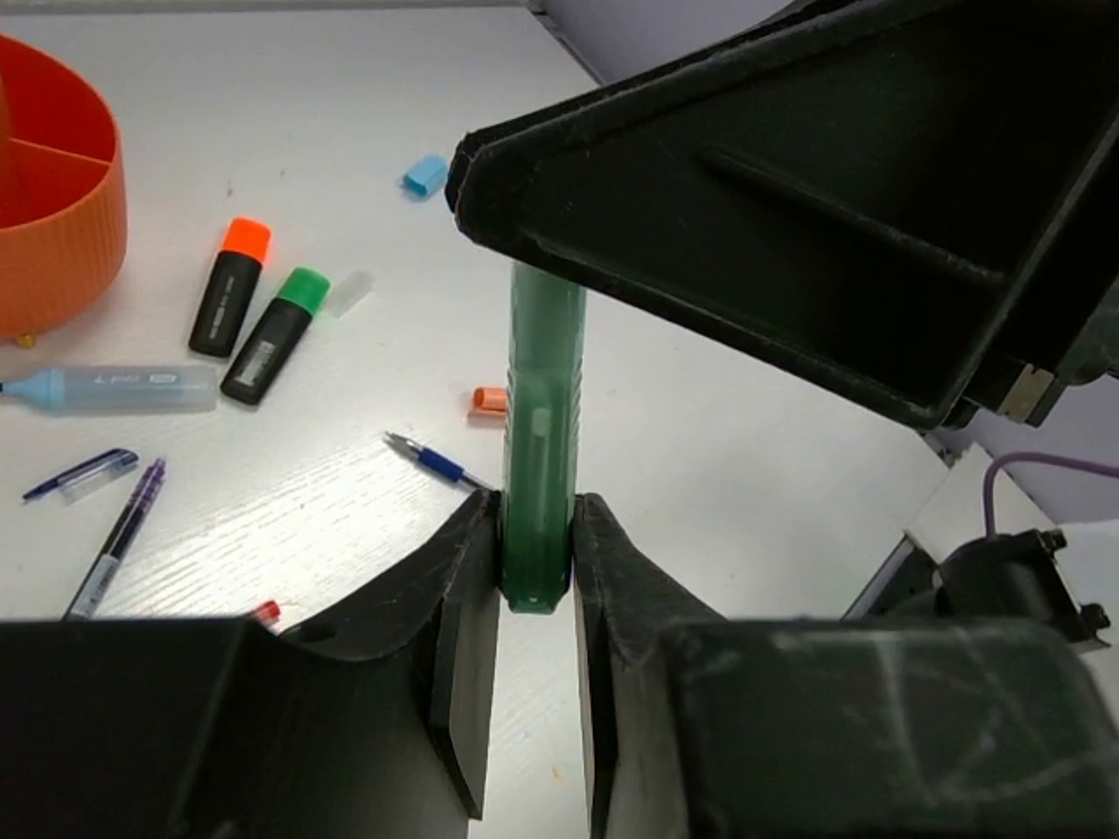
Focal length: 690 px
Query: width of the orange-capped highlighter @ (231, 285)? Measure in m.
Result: 0.026m
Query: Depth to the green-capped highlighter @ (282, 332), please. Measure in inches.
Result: 16.6in
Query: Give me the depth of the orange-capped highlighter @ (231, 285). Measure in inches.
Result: 16.6in
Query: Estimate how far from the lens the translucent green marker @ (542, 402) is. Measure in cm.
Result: 12.2cm
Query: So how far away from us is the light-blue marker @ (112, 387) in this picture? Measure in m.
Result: 0.365m
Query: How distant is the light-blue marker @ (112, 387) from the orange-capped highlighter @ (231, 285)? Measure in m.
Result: 0.095m
